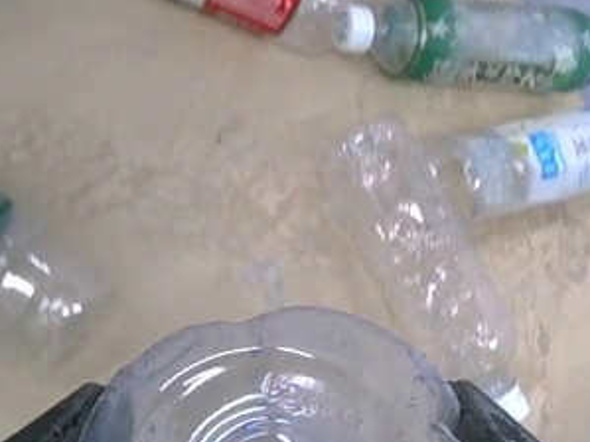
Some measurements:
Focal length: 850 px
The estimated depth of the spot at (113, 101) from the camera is 0.519 metres.
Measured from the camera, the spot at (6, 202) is 0.417 metres away.
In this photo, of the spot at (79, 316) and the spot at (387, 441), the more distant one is the spot at (79, 316).
